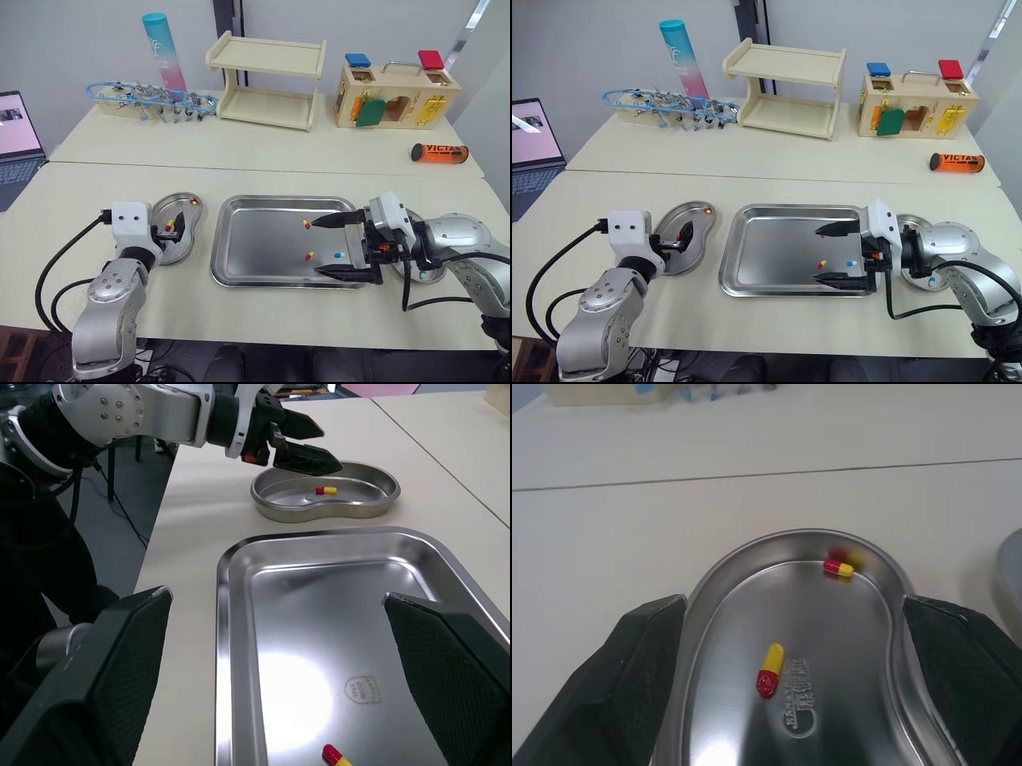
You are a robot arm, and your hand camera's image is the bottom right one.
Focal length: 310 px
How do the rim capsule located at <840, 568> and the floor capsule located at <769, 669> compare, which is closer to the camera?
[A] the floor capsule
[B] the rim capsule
[A]
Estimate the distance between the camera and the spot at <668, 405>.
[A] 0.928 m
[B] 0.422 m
[B]
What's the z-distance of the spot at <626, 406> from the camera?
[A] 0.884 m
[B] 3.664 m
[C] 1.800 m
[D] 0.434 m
[D]
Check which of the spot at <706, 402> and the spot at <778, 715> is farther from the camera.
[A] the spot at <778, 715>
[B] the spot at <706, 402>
[B]
